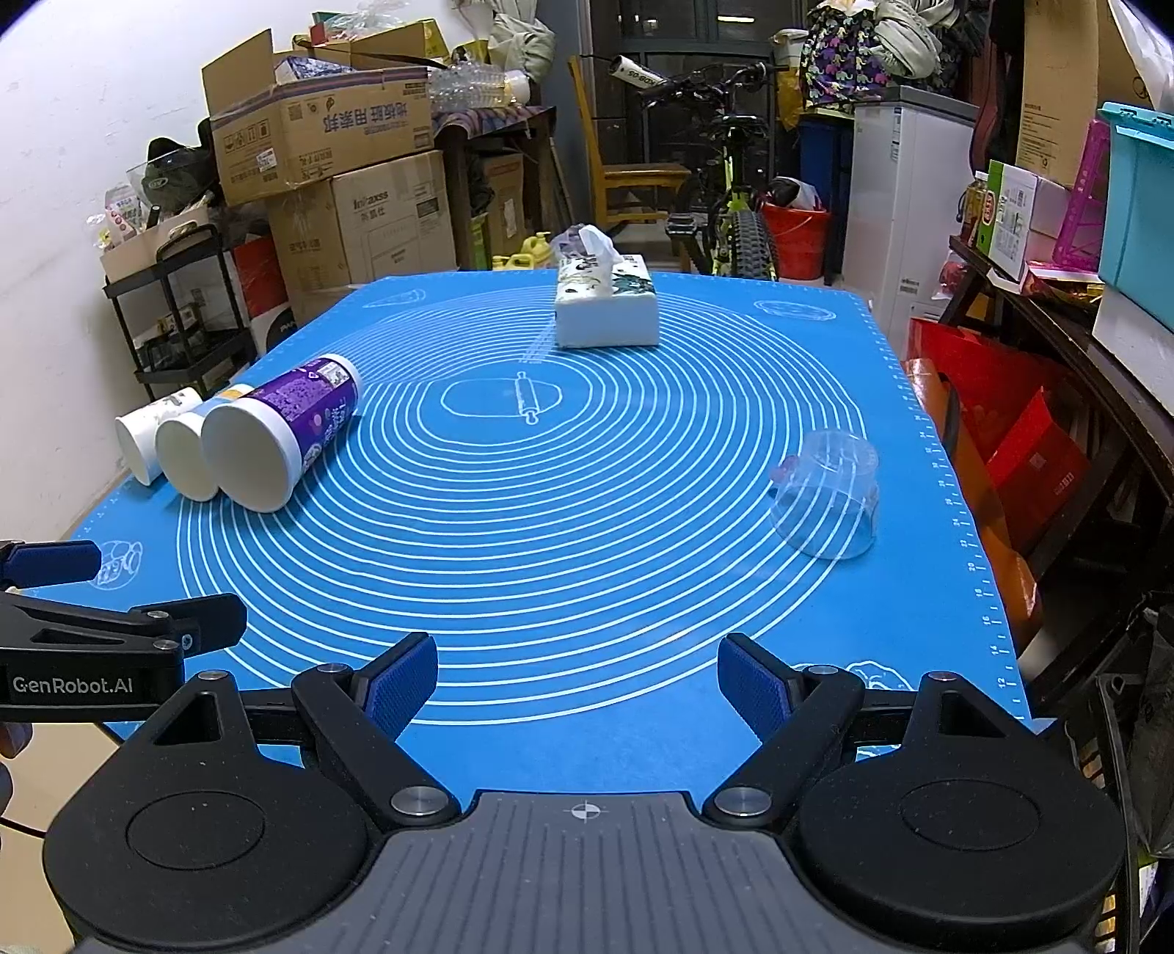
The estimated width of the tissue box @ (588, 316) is 8.6 cm.
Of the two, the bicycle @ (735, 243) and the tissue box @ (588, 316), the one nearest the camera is the tissue box.
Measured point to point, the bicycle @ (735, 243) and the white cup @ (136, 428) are 82.4 cm apart.
